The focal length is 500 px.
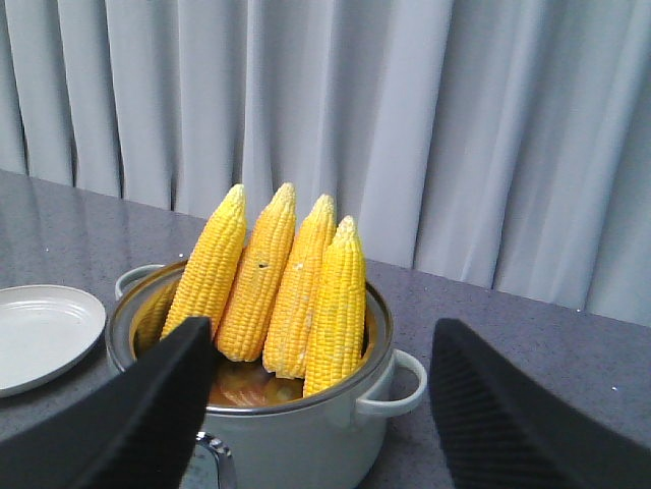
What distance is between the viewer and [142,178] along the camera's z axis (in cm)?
96.5

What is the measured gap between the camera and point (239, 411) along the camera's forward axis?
32.6 centimetres

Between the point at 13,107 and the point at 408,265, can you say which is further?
the point at 13,107

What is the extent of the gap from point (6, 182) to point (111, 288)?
535 mm

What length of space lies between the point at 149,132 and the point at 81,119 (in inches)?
5.97

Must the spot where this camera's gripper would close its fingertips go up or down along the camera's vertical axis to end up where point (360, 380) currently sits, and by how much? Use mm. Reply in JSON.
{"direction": "down", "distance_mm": 77}

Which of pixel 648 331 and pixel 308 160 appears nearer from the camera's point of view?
pixel 648 331

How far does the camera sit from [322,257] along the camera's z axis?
0.479 m

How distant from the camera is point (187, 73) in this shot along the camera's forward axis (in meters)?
0.813

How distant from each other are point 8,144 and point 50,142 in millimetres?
131

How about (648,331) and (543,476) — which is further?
(648,331)

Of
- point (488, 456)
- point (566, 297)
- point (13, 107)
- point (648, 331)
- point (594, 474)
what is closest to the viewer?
point (594, 474)

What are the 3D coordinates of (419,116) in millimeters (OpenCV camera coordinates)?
(132, -158, 701)

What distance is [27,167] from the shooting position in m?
1.086

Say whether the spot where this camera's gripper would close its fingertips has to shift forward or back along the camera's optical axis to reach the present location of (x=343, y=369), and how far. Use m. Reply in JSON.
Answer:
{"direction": "forward", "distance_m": 0.295}

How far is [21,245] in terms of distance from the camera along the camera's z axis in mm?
802

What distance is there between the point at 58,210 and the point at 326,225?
662mm

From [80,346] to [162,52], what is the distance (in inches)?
20.32

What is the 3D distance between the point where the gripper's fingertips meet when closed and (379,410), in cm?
25.7

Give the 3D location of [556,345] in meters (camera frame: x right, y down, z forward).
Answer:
(0.293, 0.147, 0.638)

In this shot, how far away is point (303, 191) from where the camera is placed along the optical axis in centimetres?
85.0

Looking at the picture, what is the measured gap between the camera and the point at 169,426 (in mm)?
90

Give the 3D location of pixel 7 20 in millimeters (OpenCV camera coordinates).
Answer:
(-583, -384, 923)

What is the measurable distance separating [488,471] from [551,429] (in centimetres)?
1.8

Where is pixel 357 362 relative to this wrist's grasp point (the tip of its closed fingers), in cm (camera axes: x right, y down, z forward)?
(2.7, 8.3, 30.6)

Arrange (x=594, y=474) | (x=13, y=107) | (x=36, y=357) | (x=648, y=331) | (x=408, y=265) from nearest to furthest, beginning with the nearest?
(x=594, y=474) < (x=36, y=357) < (x=648, y=331) < (x=408, y=265) < (x=13, y=107)

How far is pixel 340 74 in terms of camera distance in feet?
2.380
